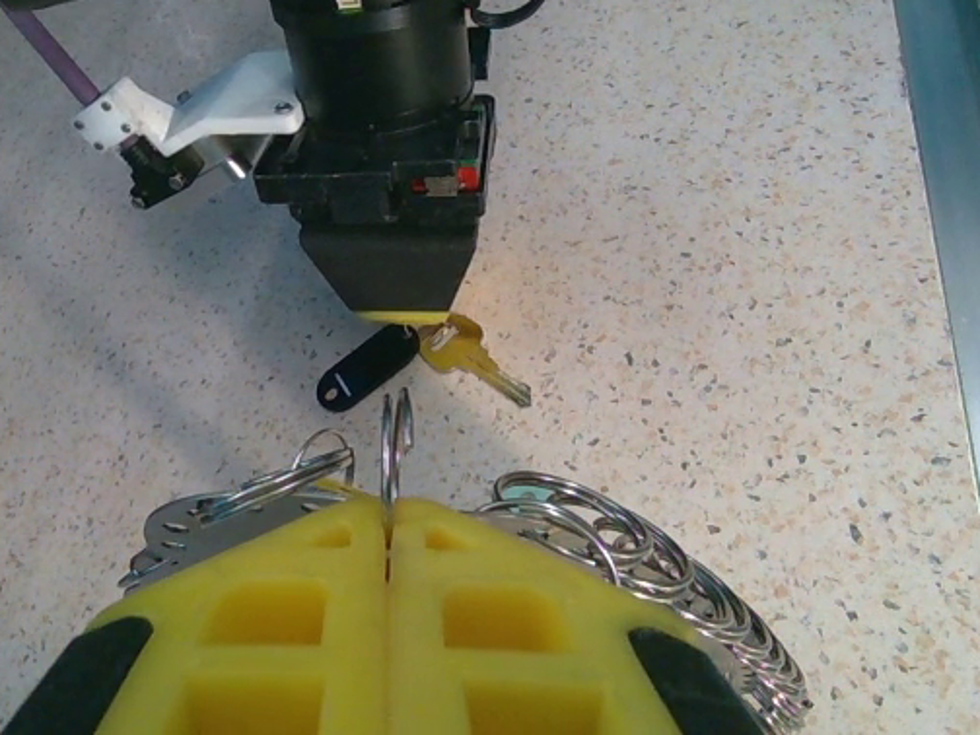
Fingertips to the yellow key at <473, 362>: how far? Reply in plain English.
Distance from the claw tips to the yellow key at <473, 362> is estimated at 20.3 cm.
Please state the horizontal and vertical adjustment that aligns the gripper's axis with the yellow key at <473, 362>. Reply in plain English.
To center the yellow key at <473, 362> on the tool axis, the gripper moves 3.2 cm to the right and 9.3 cm down.
